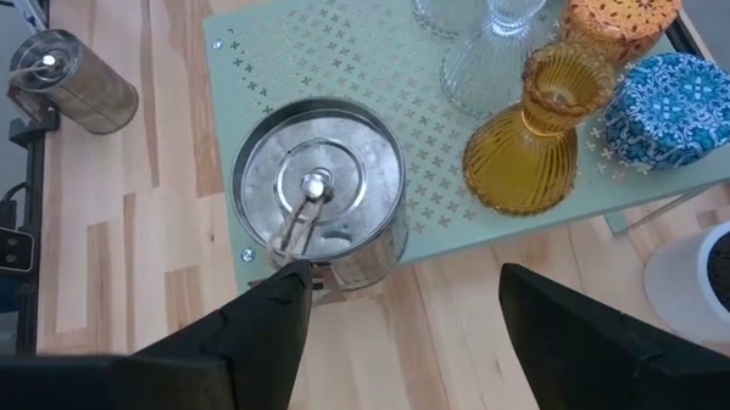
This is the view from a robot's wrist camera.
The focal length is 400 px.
<question>Please tell me whether the point at column 131, row 80 or the point at column 300, row 301 is farther from the camera.</question>
<answer>The point at column 131, row 80</answer>
<question>Tell me how far into the scene the point at column 692, row 175 sits, measured from the camera. (Unit: cm)</question>
<answer>23.0 centimeters</answer>
<question>What's the z-distance of the point at column 194, row 112 from the camera (cm)?</question>
<answer>46.7 centimeters</answer>
<question>From the viewpoint of this shot, is the point at column 328, row 65 under 10 centimeters away?</question>
<answer>No</answer>
